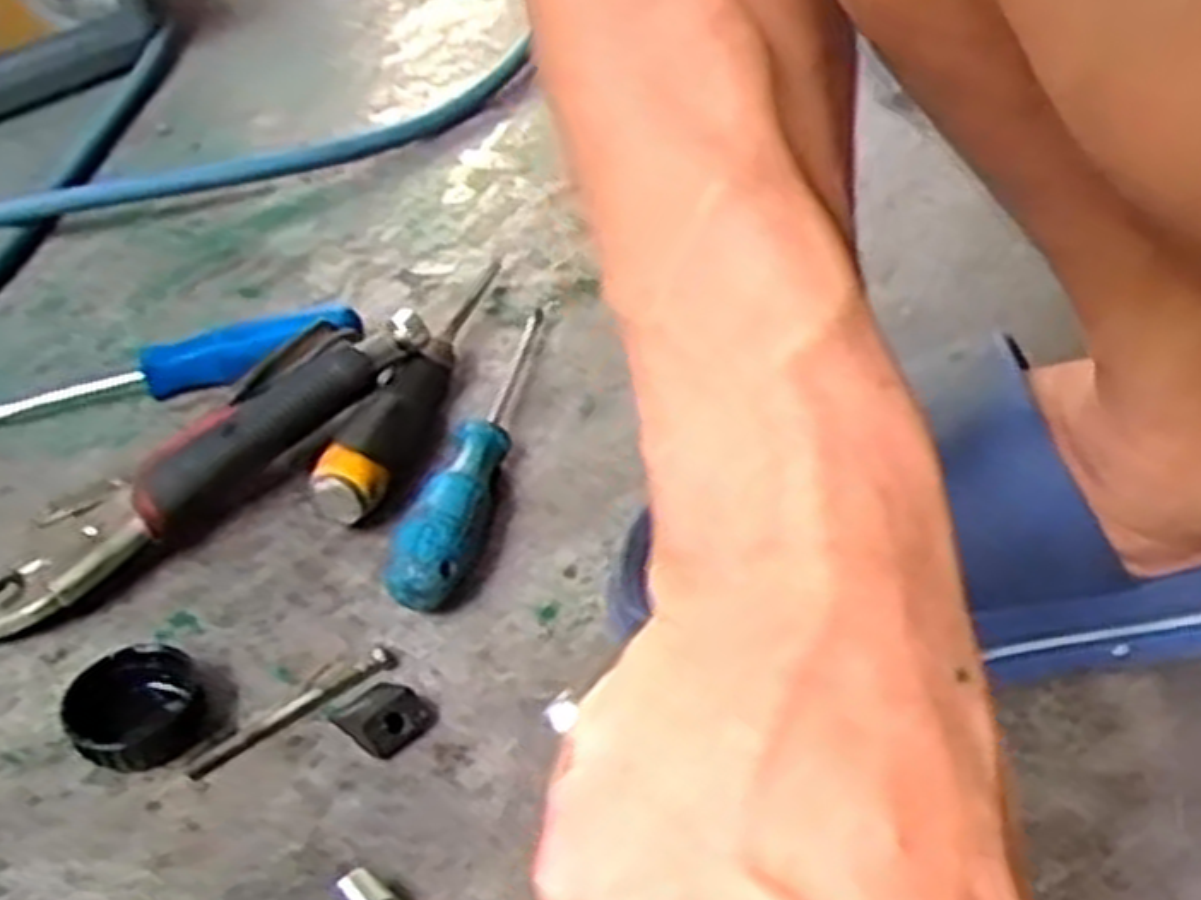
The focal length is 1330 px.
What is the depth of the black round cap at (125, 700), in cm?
45.3
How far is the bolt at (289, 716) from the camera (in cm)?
45.5
